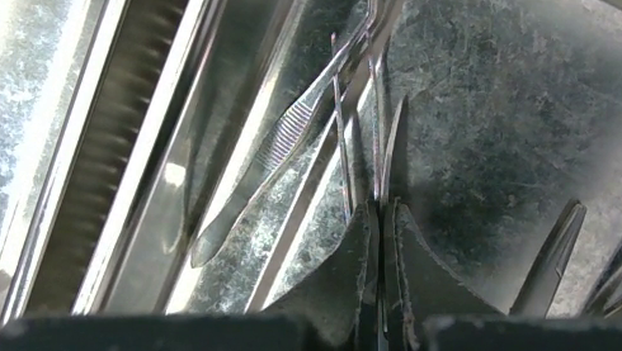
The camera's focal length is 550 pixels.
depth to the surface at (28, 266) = 7.5 in.
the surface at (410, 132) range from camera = 6.2 in.
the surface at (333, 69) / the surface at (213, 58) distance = 1.3 in.
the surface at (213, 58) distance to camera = 6.3 in.
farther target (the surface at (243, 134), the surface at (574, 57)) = The surface at (243, 134).
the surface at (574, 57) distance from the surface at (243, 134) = 3.9 in.
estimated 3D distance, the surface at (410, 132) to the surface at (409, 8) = 1.4 in.
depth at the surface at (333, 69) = 6.2 in.
